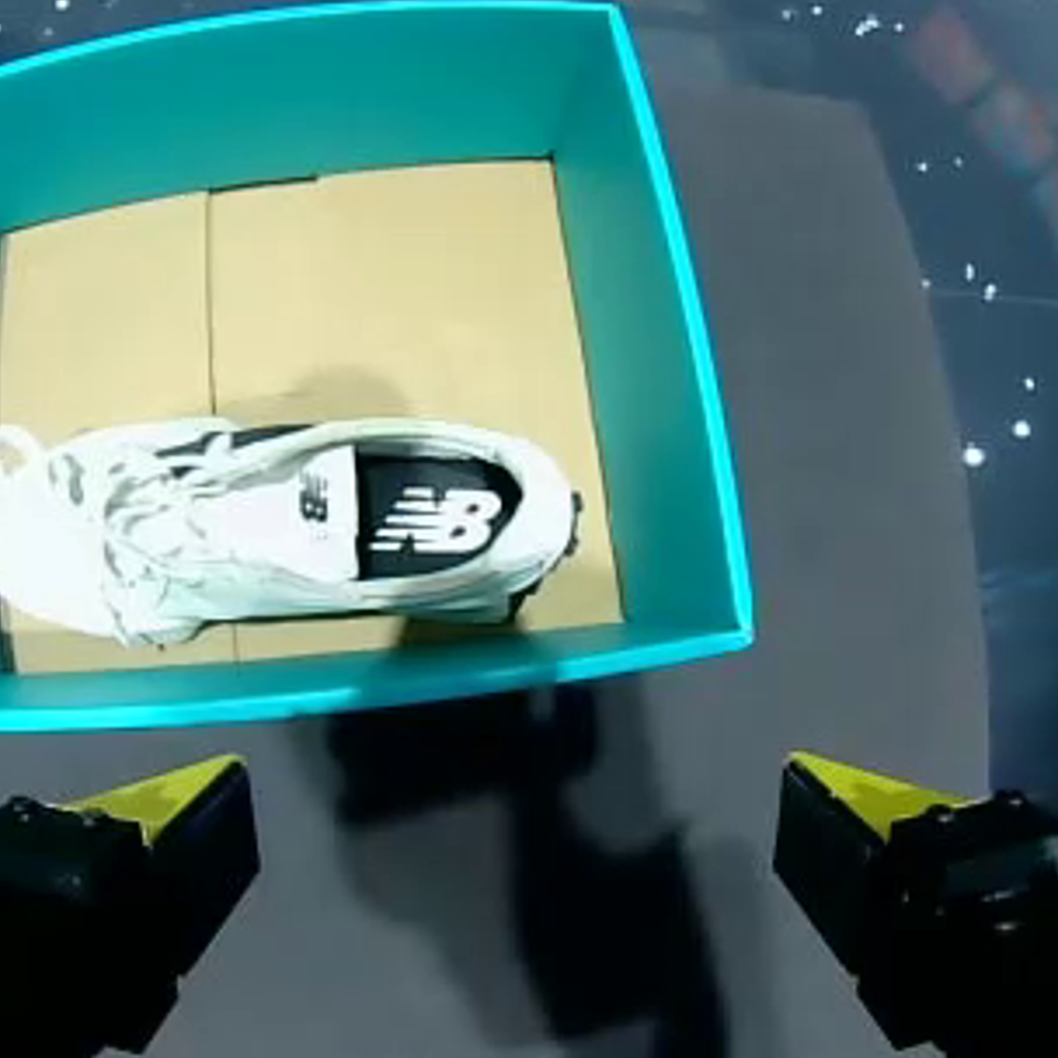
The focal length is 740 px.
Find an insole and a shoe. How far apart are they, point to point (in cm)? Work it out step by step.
Insole: at (436, 513), depth ≈ 33.9 cm
Shoe: at (140, 530), depth ≈ 28.7 cm
Offset in the image plane ≈ 12.4 cm
Depth offset = 33.9 - 28.7 = 5.2 cm
Total distance = √(offset in the image plane² + depth offset²) = √(12.4² + 5.2²) = 13.4 cm
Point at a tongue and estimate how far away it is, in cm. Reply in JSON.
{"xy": [297, 520], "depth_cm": 28.0}
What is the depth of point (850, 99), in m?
0.52
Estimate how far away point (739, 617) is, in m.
0.27
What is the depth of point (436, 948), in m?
0.36
